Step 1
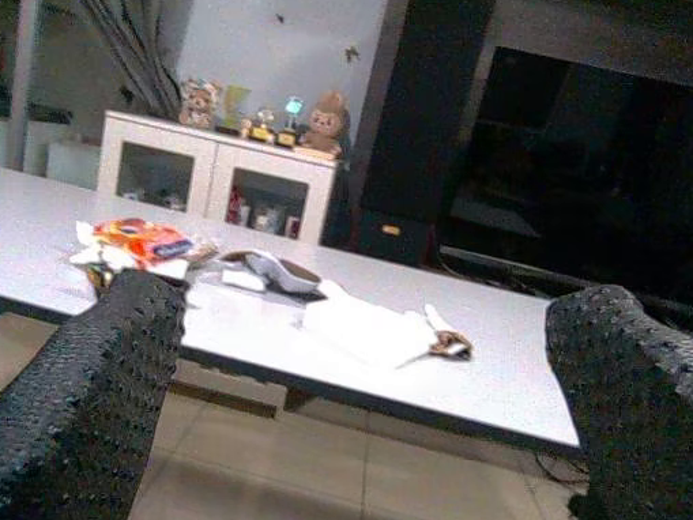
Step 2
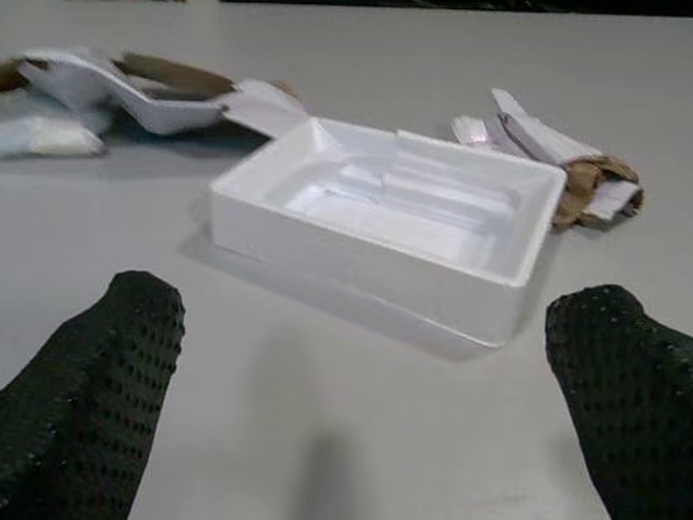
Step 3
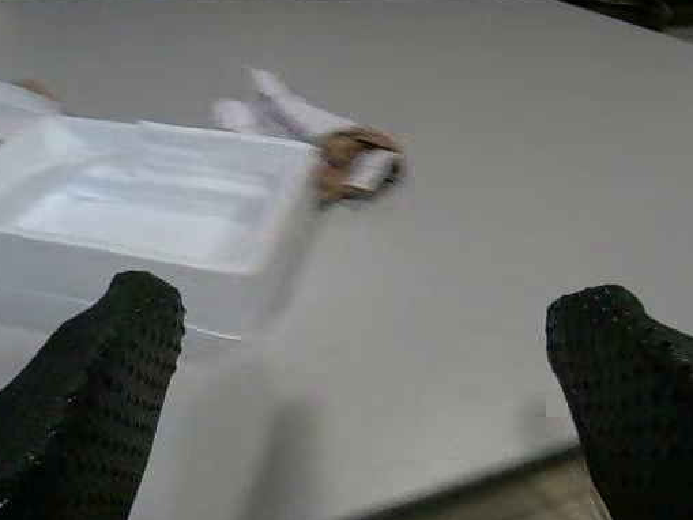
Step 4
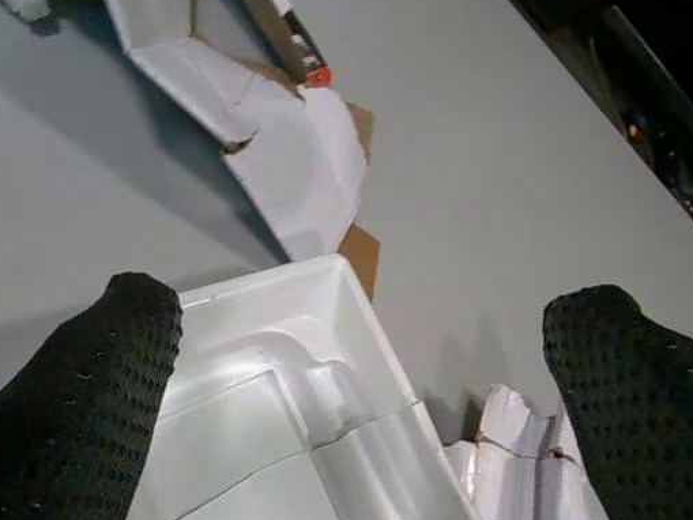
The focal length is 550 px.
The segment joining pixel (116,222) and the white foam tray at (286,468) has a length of 97 millimeters.
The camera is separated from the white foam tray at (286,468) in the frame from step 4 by 175 millimeters.
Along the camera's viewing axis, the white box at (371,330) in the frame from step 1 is 713 millimeters out.
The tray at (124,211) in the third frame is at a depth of 269 millimeters.
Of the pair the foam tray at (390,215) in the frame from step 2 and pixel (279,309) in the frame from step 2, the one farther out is the foam tray at (390,215) in the frame from step 2.
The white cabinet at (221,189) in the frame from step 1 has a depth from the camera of 1655 millimeters.
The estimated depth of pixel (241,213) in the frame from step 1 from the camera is 1738 millimeters.
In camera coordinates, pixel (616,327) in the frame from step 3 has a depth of 84 millimeters.
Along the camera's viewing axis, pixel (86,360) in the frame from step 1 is 69 millimeters out.
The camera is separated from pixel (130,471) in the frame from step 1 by 77 millimeters.
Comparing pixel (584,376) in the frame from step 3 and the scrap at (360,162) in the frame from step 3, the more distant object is the scrap at (360,162) in the frame from step 3.
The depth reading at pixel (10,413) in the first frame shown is 61 millimeters.
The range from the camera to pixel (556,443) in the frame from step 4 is 224 millimeters.
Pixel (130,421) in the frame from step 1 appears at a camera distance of 77 millimeters.
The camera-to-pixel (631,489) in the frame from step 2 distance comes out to 79 millimeters.
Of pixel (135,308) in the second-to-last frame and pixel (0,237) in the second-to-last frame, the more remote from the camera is pixel (0,237) in the second-to-last frame.
